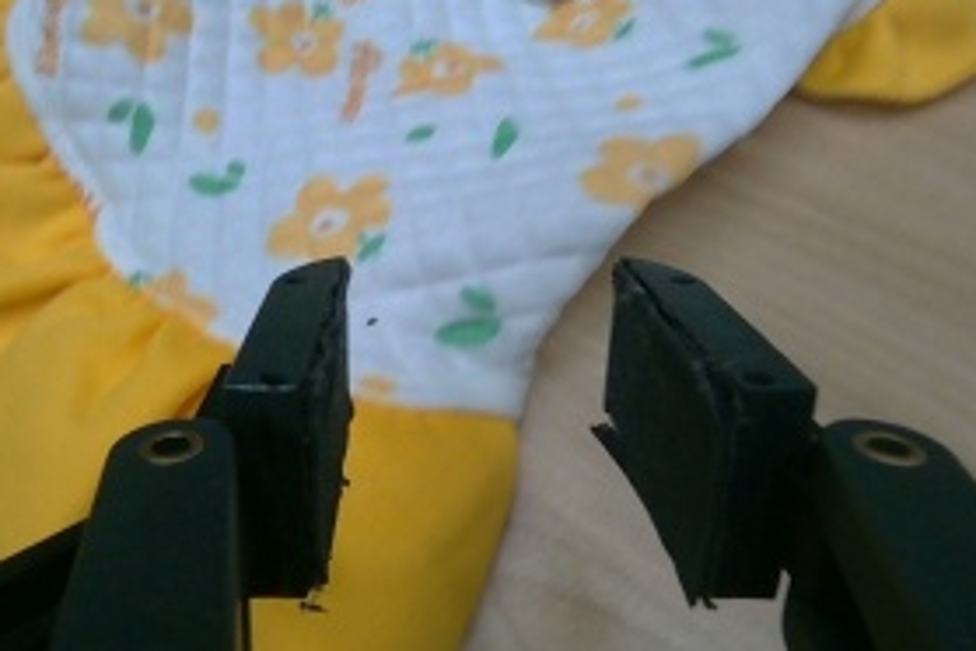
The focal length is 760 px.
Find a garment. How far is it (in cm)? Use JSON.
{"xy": [274, 89], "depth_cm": 20.7}
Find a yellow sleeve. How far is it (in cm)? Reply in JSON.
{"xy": [939, 33], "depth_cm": 19.9}
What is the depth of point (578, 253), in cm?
15.8
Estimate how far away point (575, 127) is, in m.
0.181
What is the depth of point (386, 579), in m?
0.137
